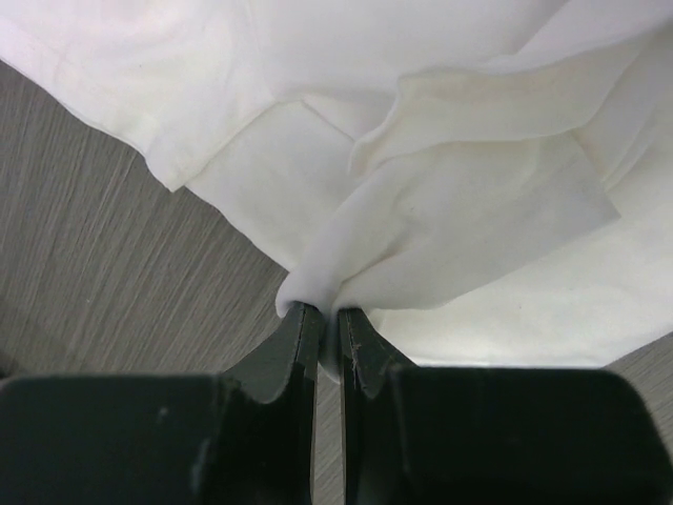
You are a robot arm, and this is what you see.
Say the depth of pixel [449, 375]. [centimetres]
Somewhere near 3.4 cm.
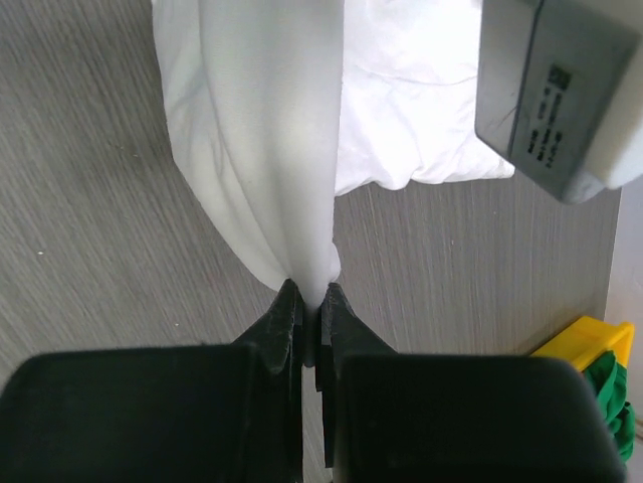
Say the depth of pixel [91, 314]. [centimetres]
Somewhere near 24.2 cm.
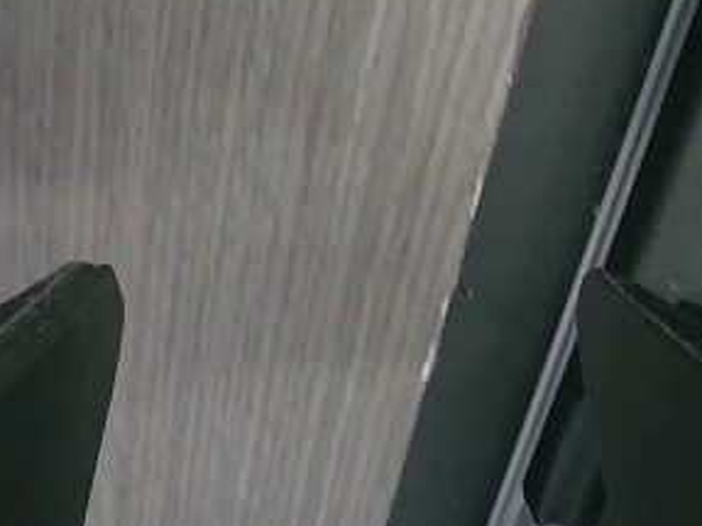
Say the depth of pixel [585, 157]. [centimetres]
Somewhere near 21.2 cm.
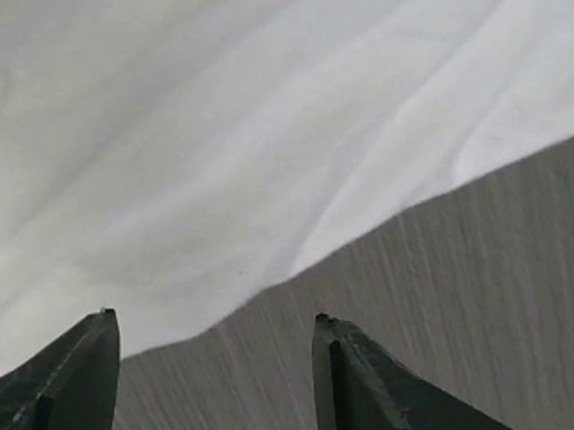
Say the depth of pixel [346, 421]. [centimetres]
Somewhere near 12.1 cm.
